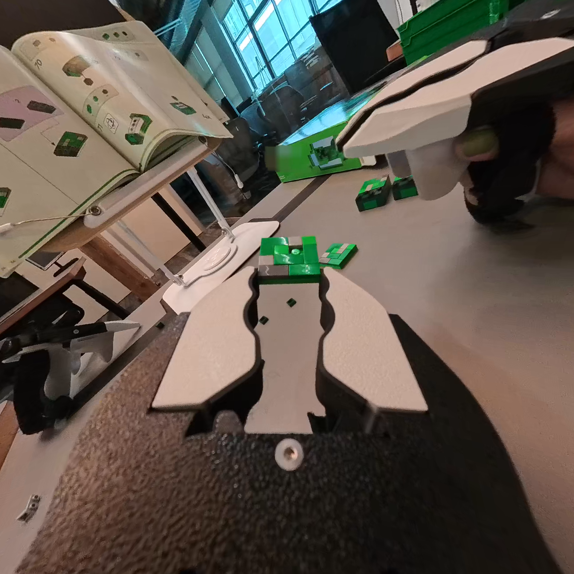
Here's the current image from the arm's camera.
Query: Please tell me the depth of the surface at (144, 142) as seen from the camera. Give it in centimetres.
Result: That's 29.3cm.
Query: Based on this photo, what's the distance between the surface at (43, 36) and the surface at (408, 104), in centimetres?
Result: About 42.8cm apart.
Query: From the camera's point of view, is the surface at (408, 104) or the surface at (43, 36) farther away?
Result: The surface at (43, 36), it's more distant.
Query: What's the depth of the surface at (55, 379) in this frame, in centimetres?
Result: 32.7cm or so.
Query: From the camera's point of view, how much farther is the surface at (528, 156) than the surface at (452, 375), in centimetres?
Result: Roughly 4.3cm.
Query: i need the depth for the surface at (403, 111)
Give it in centimetres.
Result: Its depth is about 11.4cm.
Query: Please estimate how far the surface at (144, 142) lies from the surface at (452, 375). Give it in centimetres.
Result: roughly 37.4cm
